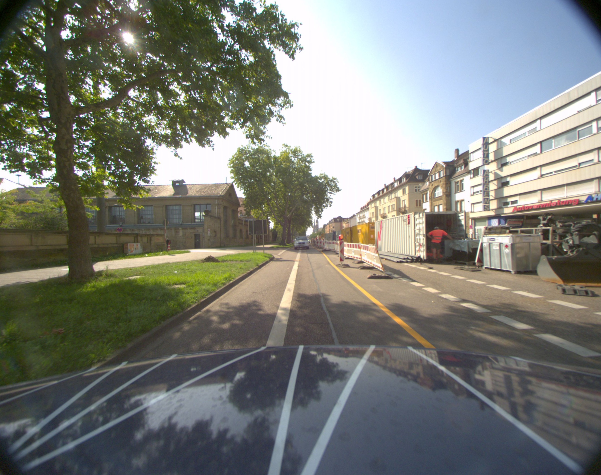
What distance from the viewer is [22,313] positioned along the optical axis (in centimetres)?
413

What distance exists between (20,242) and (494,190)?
46.0m

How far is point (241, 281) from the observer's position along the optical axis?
7.86 metres

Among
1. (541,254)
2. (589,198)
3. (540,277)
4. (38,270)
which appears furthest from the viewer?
(589,198)

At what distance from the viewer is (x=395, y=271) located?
30.5ft

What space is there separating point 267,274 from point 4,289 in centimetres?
805

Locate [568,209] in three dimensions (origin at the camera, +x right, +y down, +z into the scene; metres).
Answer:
(29.29, -3.31, 23.19)

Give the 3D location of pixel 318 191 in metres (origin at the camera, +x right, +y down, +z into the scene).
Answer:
(3.44, -9.89, 43.45)

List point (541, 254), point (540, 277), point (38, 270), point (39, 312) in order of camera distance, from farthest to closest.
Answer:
point (38, 270), point (541, 254), point (540, 277), point (39, 312)

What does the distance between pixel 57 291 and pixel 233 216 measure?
34943mm

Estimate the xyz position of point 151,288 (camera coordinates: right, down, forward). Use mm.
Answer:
(-4533, 1461, 6372)

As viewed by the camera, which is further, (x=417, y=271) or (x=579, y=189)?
(x=579, y=189)

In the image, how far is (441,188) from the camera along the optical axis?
41149mm

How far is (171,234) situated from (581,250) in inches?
1350

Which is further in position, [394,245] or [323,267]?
[394,245]

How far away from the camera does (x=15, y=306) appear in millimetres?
4611

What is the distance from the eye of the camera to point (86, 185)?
33.2ft

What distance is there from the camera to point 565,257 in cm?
690

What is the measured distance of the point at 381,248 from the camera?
52.6 feet

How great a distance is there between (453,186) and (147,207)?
173ft

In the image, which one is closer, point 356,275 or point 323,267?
point 356,275

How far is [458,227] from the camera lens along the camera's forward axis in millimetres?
11197

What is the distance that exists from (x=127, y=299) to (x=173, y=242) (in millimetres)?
27059
